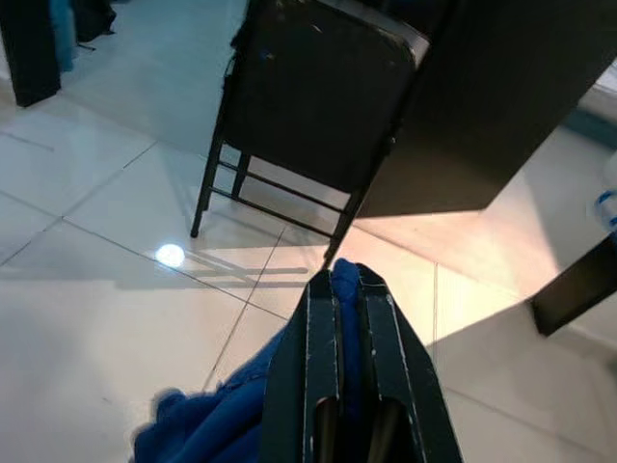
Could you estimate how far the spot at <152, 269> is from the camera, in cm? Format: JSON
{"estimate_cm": 106}
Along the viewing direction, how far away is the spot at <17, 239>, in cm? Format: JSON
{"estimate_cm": 100}
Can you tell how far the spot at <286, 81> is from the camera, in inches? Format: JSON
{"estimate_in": 37}
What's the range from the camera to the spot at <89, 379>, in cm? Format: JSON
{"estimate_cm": 84}
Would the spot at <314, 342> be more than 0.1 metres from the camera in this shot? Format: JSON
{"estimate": false}
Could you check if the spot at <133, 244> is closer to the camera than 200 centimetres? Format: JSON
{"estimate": true}
